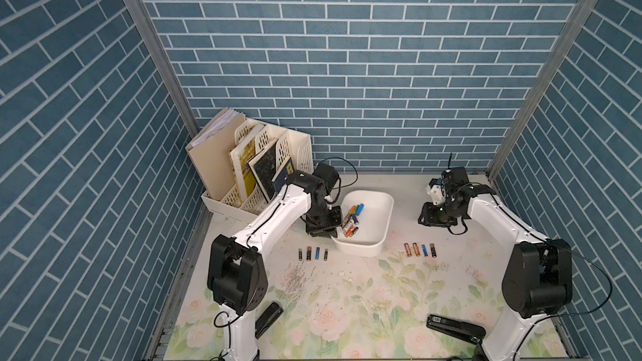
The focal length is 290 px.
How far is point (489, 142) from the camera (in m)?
1.153
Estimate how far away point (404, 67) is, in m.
0.921
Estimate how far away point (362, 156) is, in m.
1.239
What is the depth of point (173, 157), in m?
0.975
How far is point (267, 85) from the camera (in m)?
0.969
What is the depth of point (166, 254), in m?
0.932
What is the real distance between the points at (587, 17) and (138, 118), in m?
1.259
